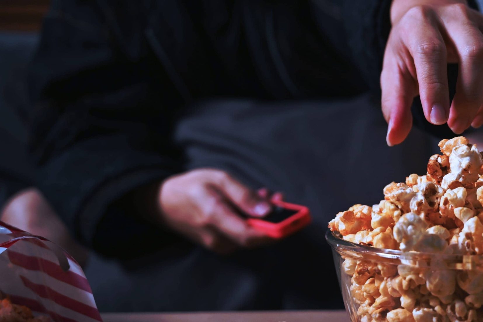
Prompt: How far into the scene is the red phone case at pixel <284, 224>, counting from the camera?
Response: Maybe 79.7 cm.

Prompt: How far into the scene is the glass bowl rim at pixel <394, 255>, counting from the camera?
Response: Maybe 41.2 cm.

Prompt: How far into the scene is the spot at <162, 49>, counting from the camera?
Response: Maybe 101.4 cm.

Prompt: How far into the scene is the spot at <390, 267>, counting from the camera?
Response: Maybe 41.9 cm.

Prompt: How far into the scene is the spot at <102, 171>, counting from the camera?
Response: Maybe 88.5 cm.

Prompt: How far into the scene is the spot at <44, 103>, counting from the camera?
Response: Maybe 100.3 cm.

